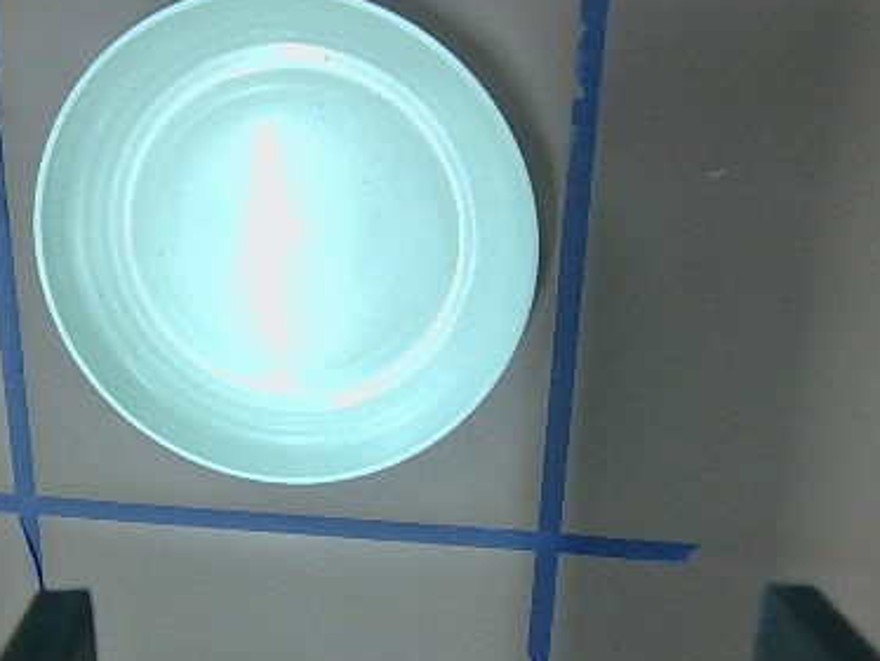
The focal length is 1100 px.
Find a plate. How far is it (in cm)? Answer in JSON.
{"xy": [285, 226], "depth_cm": 43.9}
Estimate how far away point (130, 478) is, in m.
0.495
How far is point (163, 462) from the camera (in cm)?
49.0
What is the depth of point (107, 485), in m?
0.498
